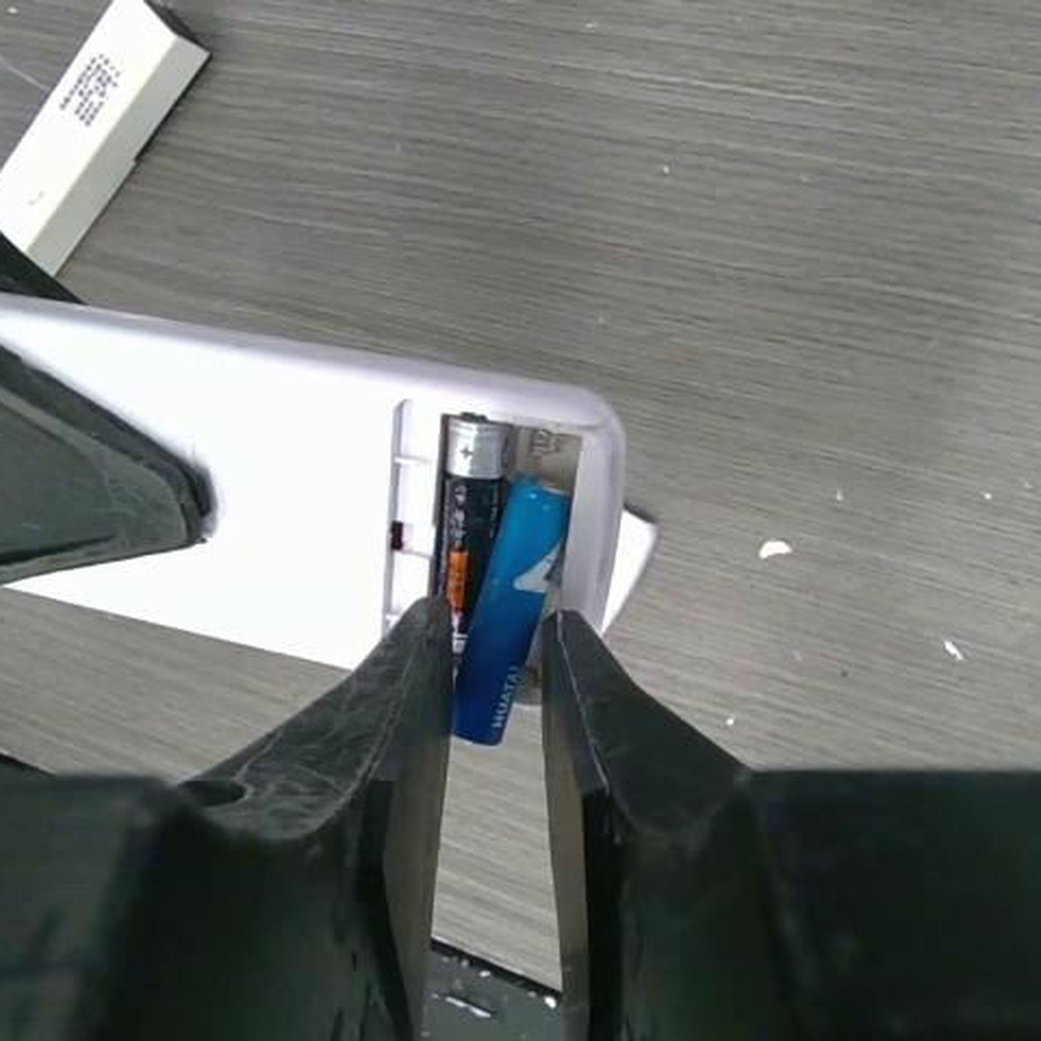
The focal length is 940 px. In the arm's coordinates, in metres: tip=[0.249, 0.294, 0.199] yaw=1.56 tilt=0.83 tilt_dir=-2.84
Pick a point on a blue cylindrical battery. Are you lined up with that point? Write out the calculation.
Blue cylindrical battery: at (508, 610)
Spot straight below the gripper: (493, 629)
Gap right in the picture ≈ 0.004 m
Gap up in the picture ≈ 0.004 m
Picture right, in the arm's axes = (cos(yaw), sin(yaw)) = (cos(1.56), sin(1.56)) = (0.011, 1.000)
Picture up, in the arm's axes = (-sin(yaw), cos(yaw)) = (-1.000, 0.011)
Move = gap right * picture right + gap up * picture up = 0.004 * (0.011, 1.000) + 0.004 * (-1.000, 0.011) = (-0.004, 0.004) m
New position = tip + move = (0.249, 0.294) + (-0.004, 0.004) = (0.245, 0.298) m
Distance to move = sqrt((-0.004)^2 + 0.004^2) = 0.006 m
Lined up (within 0.02 m)? 0.006 < 0.02, so yes
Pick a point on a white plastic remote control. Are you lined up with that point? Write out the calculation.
White plastic remote control: at (241, 499)
Spot straight below the gripper: (493, 629)
Gap right in the picture ≈ -0.041 m
Gap up in the picture ≈ 0.021 m
Picture right, in the arm's axes = (cos(yaw), sin(yaw)) = (cos(1.56), sin(1.56)) = (0.011, 1.000)
Picture up, in the arm's axes = (-sin(yaw), cos(yaw)) = (-1.000, 0.011)
Move = gap right * picture right + gap up * picture up = -0.041 * (0.011, 1.000) + 0.021 * (-1.000, 0.011) = (-0.021, -0.041) m
New position = tip + move = (0.249, 0.294) + (-0.021, -0.041) = (0.228, 0.253) m
Distance to move = sqrt((-0.021)^2 + (-0.041)^2) = 0.046 m
Lined up (within 0.02 m)? 0.046 >= 0.02, so no
